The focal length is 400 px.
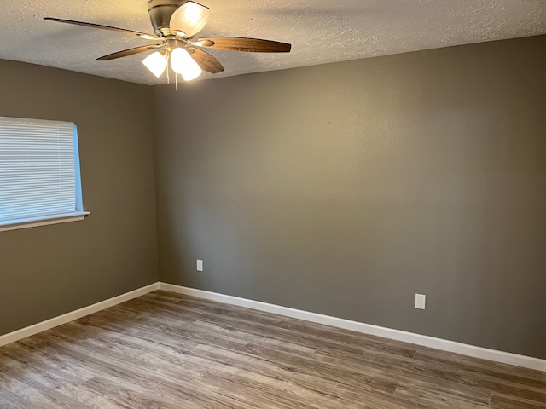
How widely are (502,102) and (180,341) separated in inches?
119

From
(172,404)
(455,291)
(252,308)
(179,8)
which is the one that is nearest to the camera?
(179,8)

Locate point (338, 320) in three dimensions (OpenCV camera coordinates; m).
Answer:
(0.58, 1.03, 3.56)

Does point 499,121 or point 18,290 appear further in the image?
point 18,290

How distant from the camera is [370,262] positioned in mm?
3359

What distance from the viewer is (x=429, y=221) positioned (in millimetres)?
3084

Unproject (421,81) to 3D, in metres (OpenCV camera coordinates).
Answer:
(1.12, -0.93, 3.02)

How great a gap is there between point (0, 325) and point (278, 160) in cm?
267

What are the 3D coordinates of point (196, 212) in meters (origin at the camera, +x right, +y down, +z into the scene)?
(-0.81, 0.09, 4.25)

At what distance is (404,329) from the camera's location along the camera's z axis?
3.28m

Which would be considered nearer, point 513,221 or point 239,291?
point 513,221

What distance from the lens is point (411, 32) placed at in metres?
2.53

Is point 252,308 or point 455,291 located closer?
point 455,291

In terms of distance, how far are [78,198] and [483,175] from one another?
11.3ft

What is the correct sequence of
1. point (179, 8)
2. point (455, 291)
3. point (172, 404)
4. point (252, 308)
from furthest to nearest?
point (252, 308) → point (455, 291) → point (172, 404) → point (179, 8)

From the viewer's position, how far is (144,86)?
4.30m

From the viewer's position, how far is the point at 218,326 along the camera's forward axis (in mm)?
3588

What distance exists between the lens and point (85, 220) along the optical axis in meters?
3.81

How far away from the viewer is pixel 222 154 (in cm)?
401

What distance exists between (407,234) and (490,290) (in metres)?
0.69

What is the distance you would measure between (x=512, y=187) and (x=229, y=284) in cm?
267

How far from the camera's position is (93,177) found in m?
3.85

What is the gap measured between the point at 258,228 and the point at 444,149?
180 centimetres
